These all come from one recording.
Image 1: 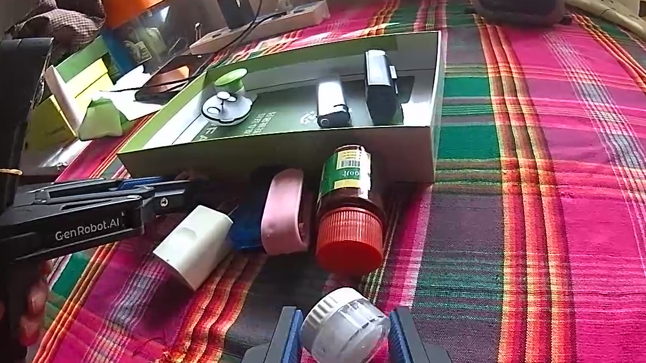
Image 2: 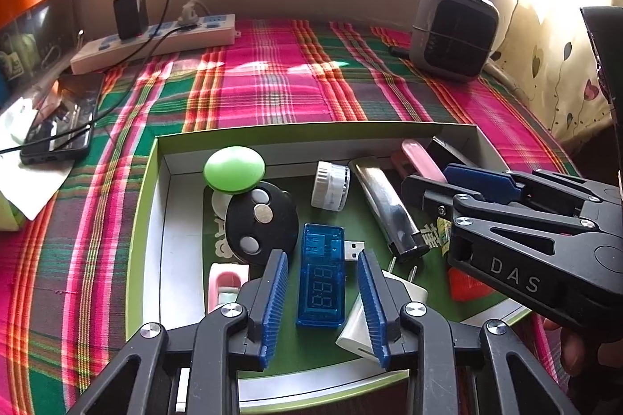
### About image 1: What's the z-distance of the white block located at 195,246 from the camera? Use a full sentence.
The camera is separated from the white block located at 195,246 by 7 inches.

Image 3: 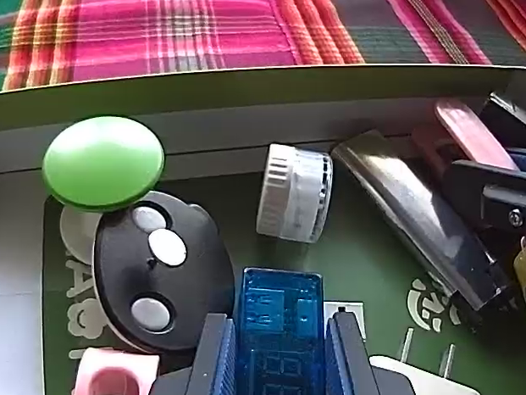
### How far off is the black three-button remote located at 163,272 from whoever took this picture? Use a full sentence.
The image puts the black three-button remote located at 163,272 at a depth of 5 inches.

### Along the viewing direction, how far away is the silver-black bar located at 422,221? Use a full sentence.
The silver-black bar located at 422,221 appears at a camera distance of 6 inches.

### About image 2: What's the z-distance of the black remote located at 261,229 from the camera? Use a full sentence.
The black remote located at 261,229 has a depth from the camera of 5 inches.

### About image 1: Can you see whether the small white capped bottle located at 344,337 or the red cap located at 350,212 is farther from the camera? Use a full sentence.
Between the small white capped bottle located at 344,337 and the red cap located at 350,212, the greater distance from the camera belongs to the red cap.

